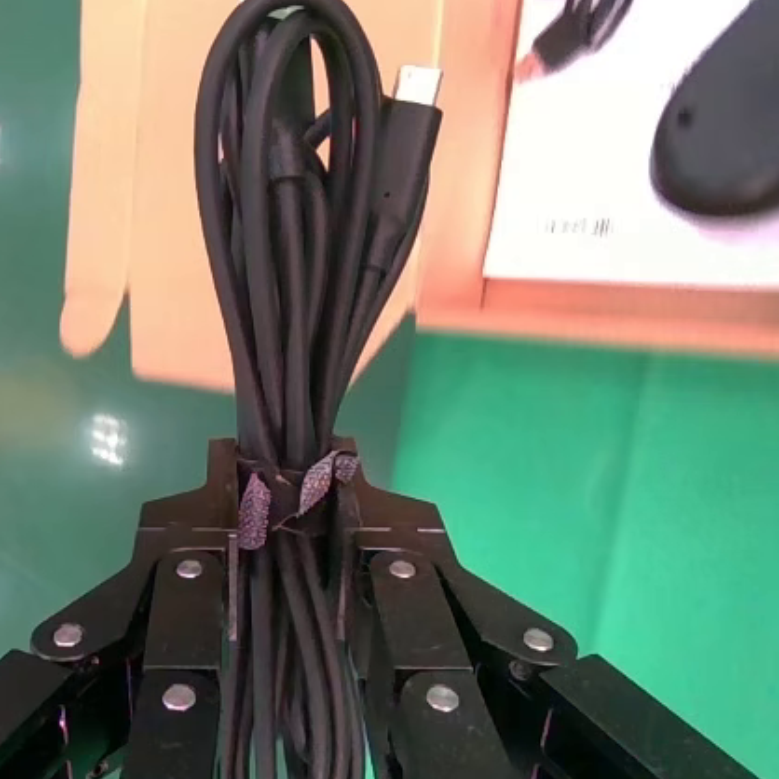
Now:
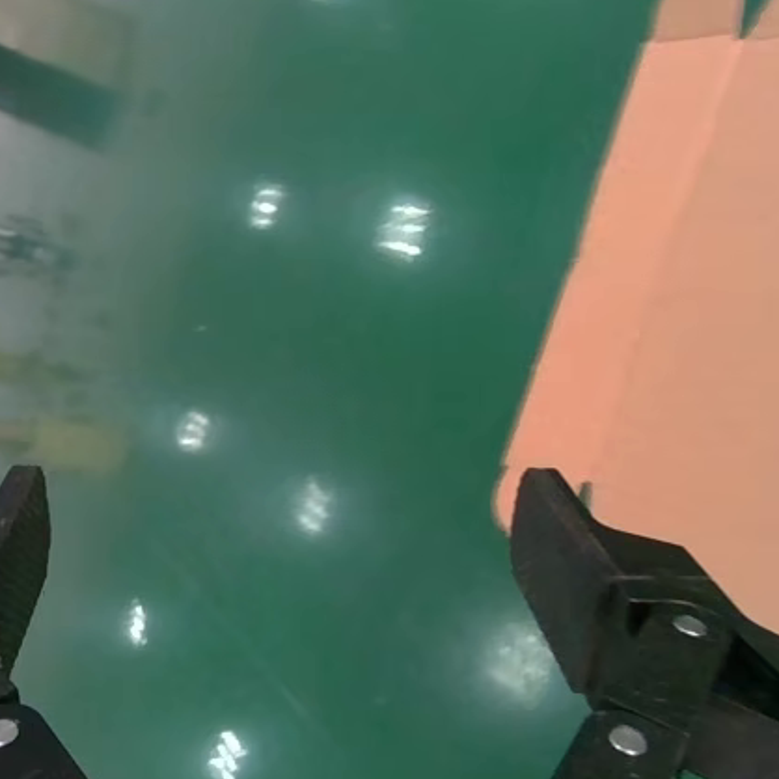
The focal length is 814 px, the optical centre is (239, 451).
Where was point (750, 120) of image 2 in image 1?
out of view
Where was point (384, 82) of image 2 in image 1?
out of view
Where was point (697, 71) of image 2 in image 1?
out of view
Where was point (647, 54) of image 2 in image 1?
out of view
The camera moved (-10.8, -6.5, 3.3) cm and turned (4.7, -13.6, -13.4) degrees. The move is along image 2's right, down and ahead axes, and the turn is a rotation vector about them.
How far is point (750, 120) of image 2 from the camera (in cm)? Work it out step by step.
Match in image 1: out of view, so can't triangulate
Estimated depth ~ 37.2 cm
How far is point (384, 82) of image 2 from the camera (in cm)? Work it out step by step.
Match in image 1: out of view, so can't triangulate
Estimated depth ~ 62.5 cm
